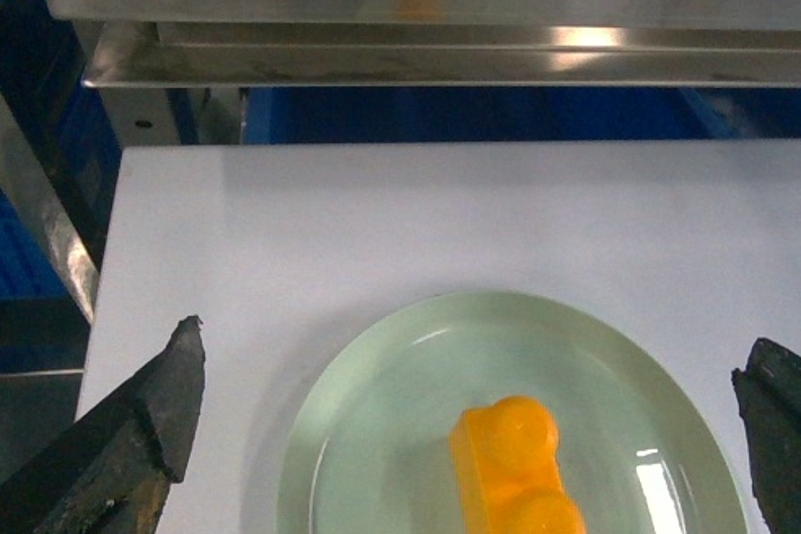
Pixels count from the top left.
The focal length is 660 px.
Input: Left/right offset of the green plate with respect to the end effector? A rough figure will do. Don't use digits.
Output: Left: two centimetres
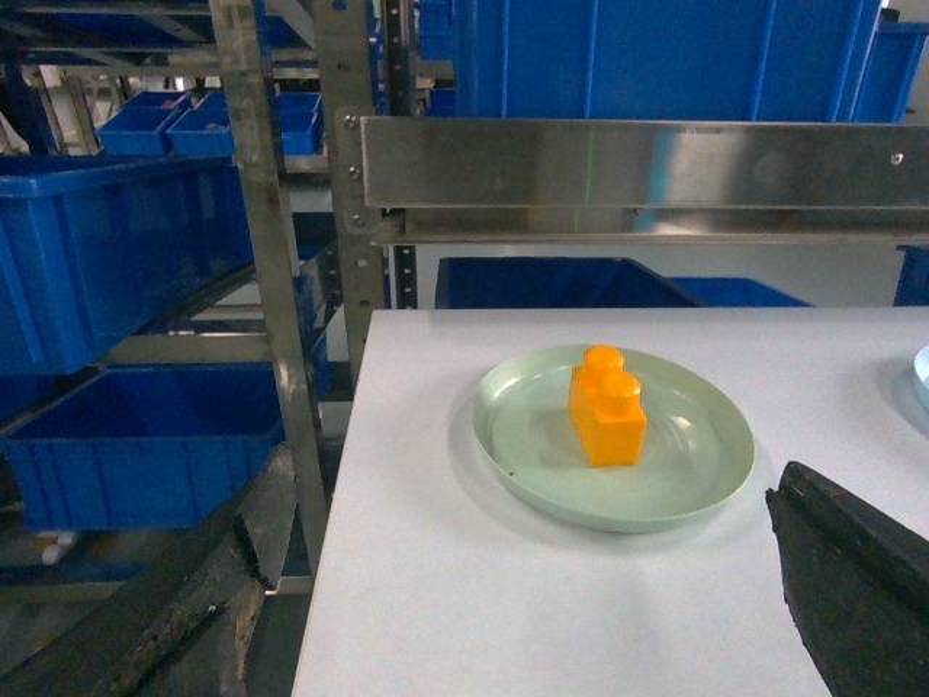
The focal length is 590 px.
Input: Left/right offset of the green plate with respect to the end effector? A rough figure will do. Don't use digits.
Output: Right: fourteen centimetres
